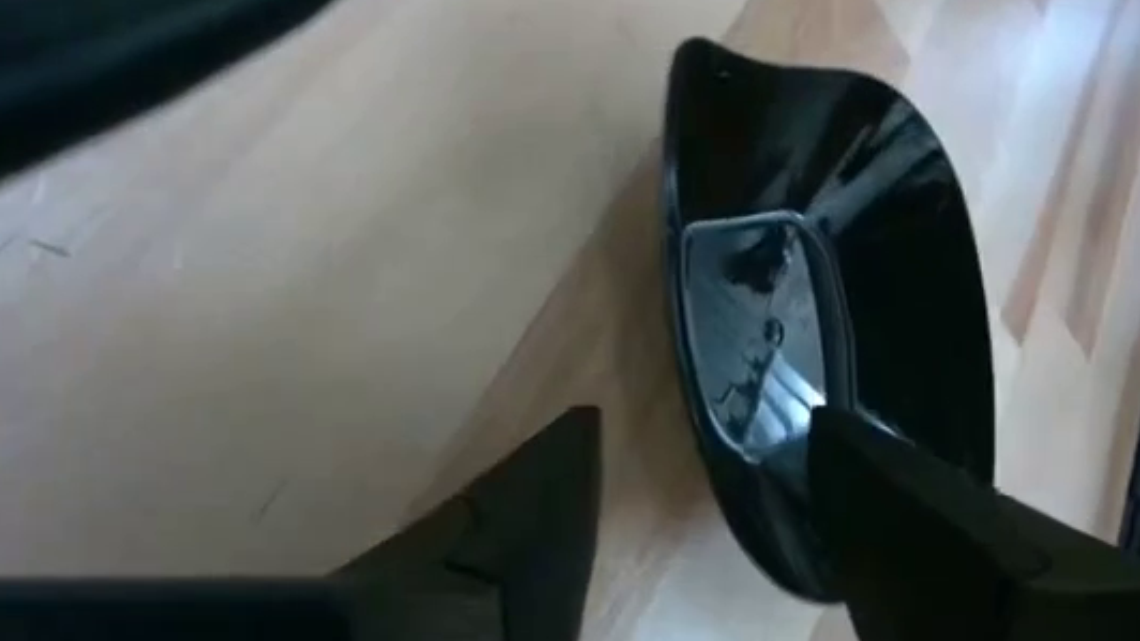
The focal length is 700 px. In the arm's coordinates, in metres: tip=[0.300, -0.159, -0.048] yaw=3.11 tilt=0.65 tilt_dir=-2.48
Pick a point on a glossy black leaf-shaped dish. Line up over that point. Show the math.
Glossy black leaf-shaped dish: at (828, 314)
Where the gripper would land: (656, 433)
Offset right in the image: about 0.035 m
Offset up in the image: about 0.021 m
Image right, in the arm's axes = (cos(yaw), sin(yaw)) = (cos(3.11), sin(3.11)) = (-1.000, 0.032)
Image up, in the arm's axes = (-sin(yaw), cos(yaw)) = (-0.032, -1.000)
Move = offset right * image right + offset up * image up = 0.035 * (-1.000, 0.032) + 0.021 * (-0.032, -1.000) = (-0.036, -0.020) m
New position = tip + move = (0.300, -0.159) + (-0.036, -0.020) = (0.264, -0.179) m
Length of the move = sqrt((-0.036)^2 + (-0.020)^2) = 0.041 m
Already lined up (within 0.02 m)? 0.041 >= 0.02, so no
